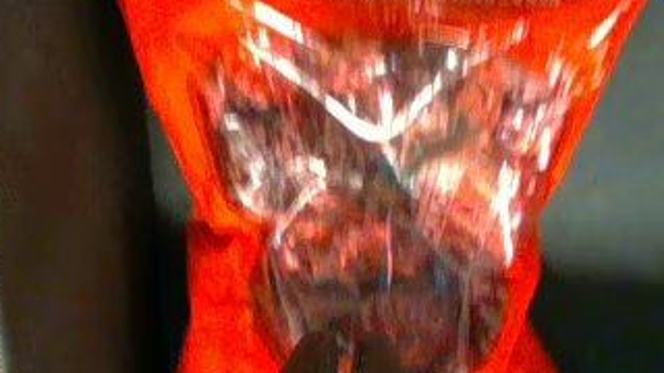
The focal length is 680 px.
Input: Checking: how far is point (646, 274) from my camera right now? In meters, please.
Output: 0.18m
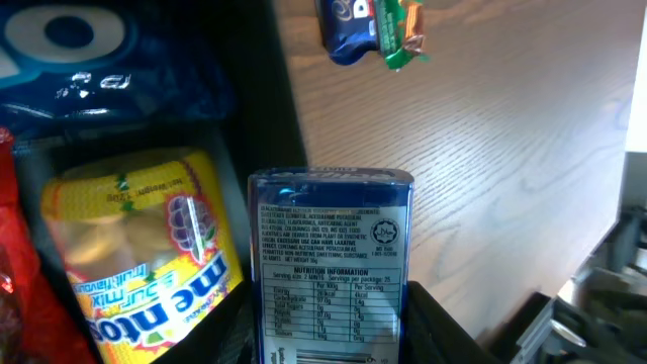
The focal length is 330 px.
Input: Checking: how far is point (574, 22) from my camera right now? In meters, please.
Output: 0.38m
